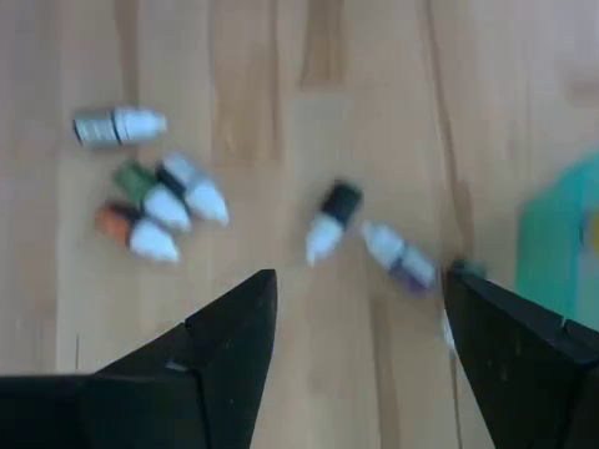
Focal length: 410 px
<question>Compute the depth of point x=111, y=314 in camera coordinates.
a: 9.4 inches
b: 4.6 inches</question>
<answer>a</answer>
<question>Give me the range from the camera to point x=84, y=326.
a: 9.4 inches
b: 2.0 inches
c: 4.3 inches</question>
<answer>a</answer>
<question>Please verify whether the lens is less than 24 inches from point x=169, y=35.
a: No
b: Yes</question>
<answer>b</answer>
